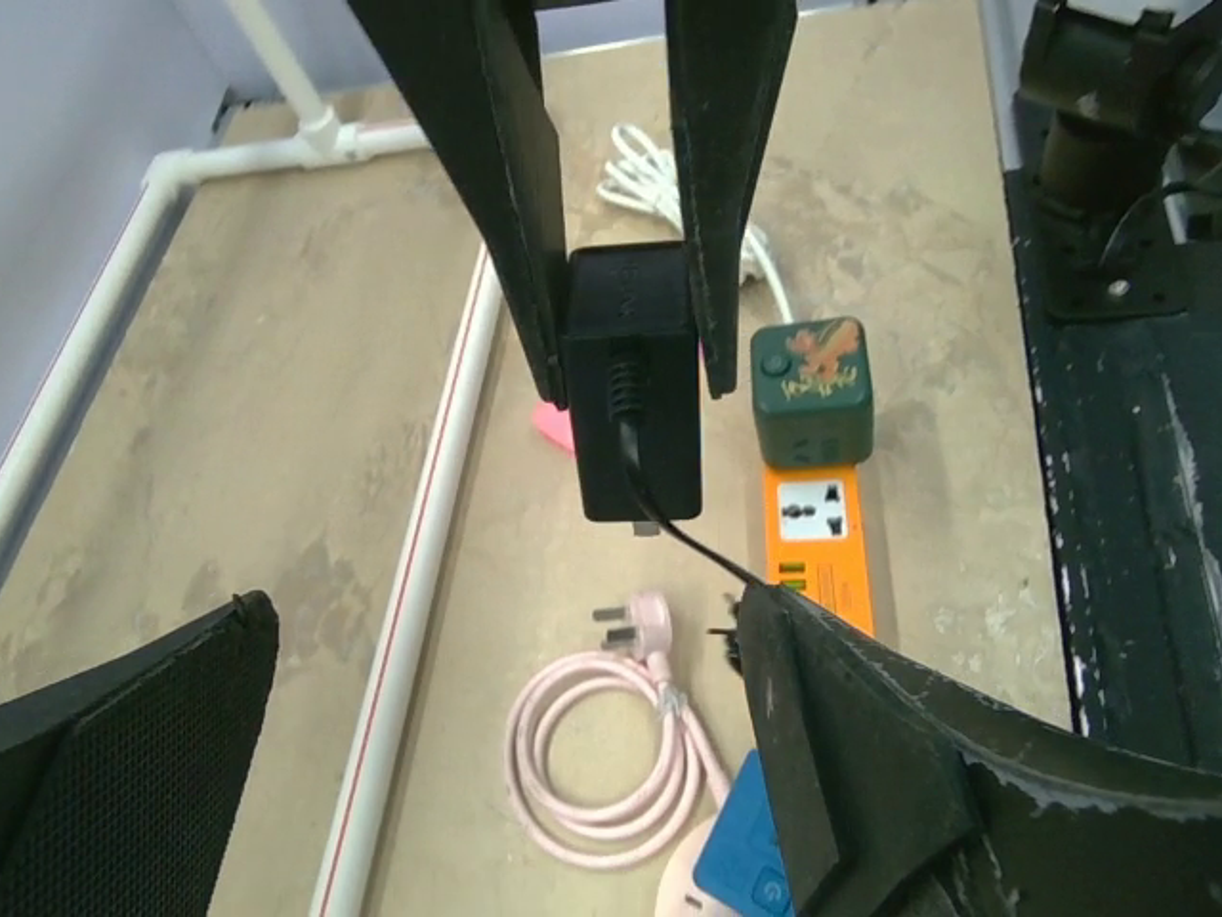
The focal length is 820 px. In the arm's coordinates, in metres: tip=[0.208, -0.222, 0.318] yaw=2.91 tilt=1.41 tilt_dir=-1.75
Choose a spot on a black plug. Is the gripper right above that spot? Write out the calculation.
Black plug: pixel (627, 333)
Spot straight below the gripper: (715, 804)
Gap right in the picture ~ 0.028 m, ignoring height (the point only appears left of the landing spot because of the viewpoint)
Gap up in the picture ~ 0.033 m
Picture right, in the arm's axes = (cos(yaw), sin(yaw)) = (cos(2.91), sin(2.91)) = (-0.973, 0.230)
Picture up, in the arm's axes = (-sin(yaw), cos(yaw)) = (-0.230, -0.973)
Move = gap right * picture right + gap up * picture up = 0.028 * (-0.973, 0.230) + 0.033 * (-0.230, -0.973) = (-0.035, -0.026) m
Target = tip + move = (0.208, -0.222) + (-0.035, -0.026) = (0.173, -0.248) m
Distance to move = sqrt((-0.035)**2 + (-0.026)**2) = 0.044 m
Lined up (within 0.02 m)? 0.044 >= 0.02, so no
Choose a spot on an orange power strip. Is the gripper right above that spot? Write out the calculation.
Orange power strip: pixel (812, 497)
Spot straight below the gripper: (715, 804)
Gap right in the picture ~ 0.057 m
Gap up in the picture ~ 0.158 m
Picture right, in the arm's axes = (cos(yaw), sin(yaw)) = (cos(2.91), sin(2.91)) = (-0.973, 0.230)
Picture up, in the arm's axes = (-sin(yaw), cos(yaw)) = (-0.230, -0.973)
Move = gap right * picture right + gap up * picture up = 0.057 * (-0.973, 0.230) + 0.158 * (-0.230, -0.973) = (-0.092, -0.141) m
Target = tip + move = (0.208, -0.222) + (-0.092, -0.141) = (0.116, -0.363) m
Distance to move = sqrt((-0.092)**2 + (-0.141)**2) = 0.168 m
Lined up (within 0.02 m)? 0.168 >= 0.02, so no
